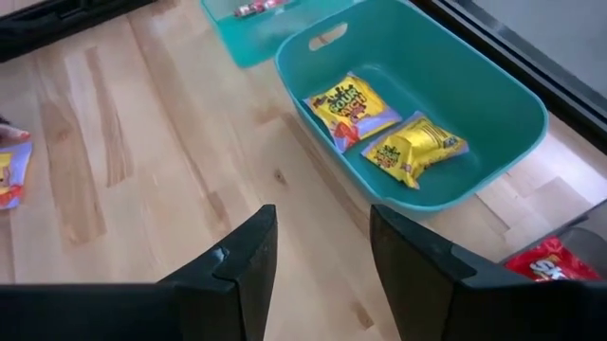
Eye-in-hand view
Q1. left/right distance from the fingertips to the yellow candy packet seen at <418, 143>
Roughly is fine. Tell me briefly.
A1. Close to 9 cm right.

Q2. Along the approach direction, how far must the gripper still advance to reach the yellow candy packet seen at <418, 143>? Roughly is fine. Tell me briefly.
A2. 17 cm.

